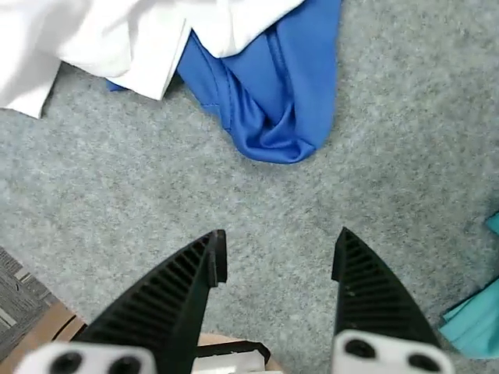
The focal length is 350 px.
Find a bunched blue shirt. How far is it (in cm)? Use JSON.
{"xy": [273, 86], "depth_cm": 20.4}
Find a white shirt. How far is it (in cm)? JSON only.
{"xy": [102, 32], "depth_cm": 20.7}
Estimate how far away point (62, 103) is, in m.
0.224
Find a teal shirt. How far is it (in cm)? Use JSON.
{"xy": [475, 319], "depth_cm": 24.4}
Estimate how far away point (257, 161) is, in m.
0.227
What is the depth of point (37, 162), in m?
0.235
